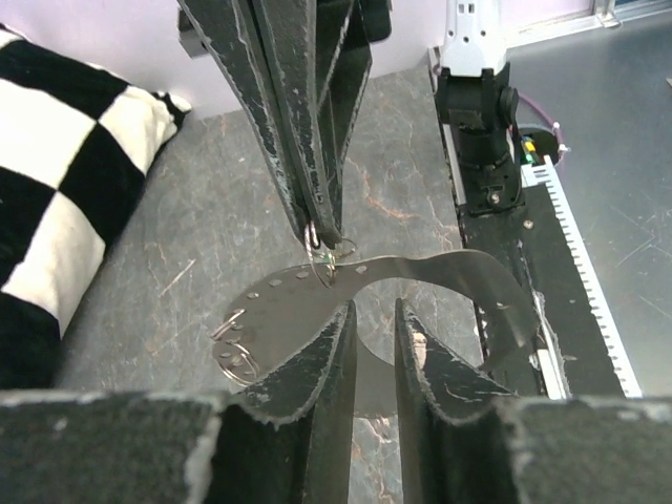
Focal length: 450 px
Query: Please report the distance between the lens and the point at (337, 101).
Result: 6.2 in
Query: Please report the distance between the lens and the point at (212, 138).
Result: 33.0 in
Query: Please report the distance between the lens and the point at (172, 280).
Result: 25.5 in
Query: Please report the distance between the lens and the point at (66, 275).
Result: 23.6 in
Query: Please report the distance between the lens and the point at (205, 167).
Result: 31.0 in
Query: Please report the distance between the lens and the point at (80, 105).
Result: 27.7 in
